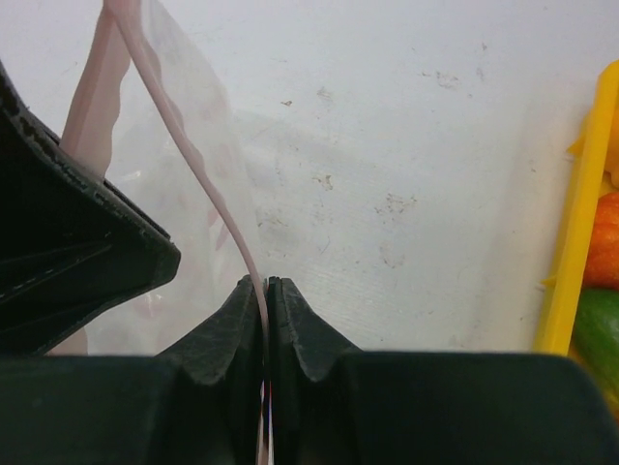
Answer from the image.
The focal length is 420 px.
I wonder if the spot at pixel column 304, row 146 is further away from the camera than the spot at pixel column 74, row 289. Format: JSON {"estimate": true}
Could you estimate how far the spot at pixel column 578, row 86 is from the camera, in m? Format: JSON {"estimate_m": 0.417}
How far is it from the spot at pixel column 613, row 345 over to the spot at pixel column 74, row 289, in m? Format: JSON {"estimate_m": 0.336}
Estimate the distance between the camera and the spot at pixel column 613, row 345. Report lengths in m. Format: JSON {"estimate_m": 0.300}
